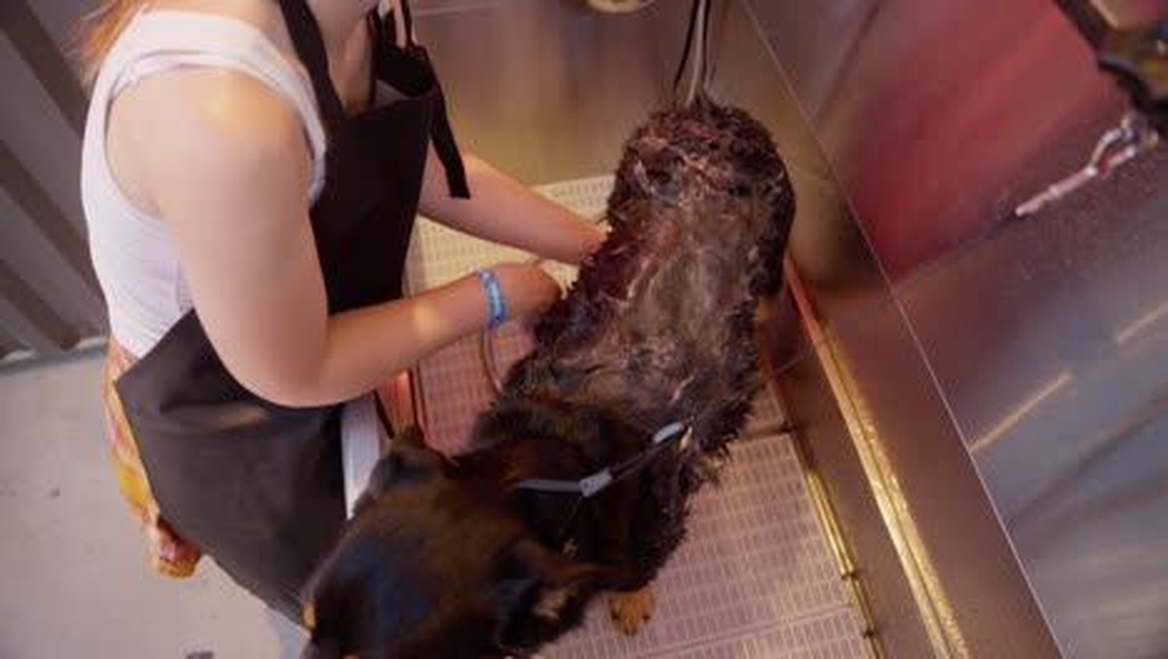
What distance separates the white tank top from the camera? (Unit: cm) -> Approximately 96.7 cm.
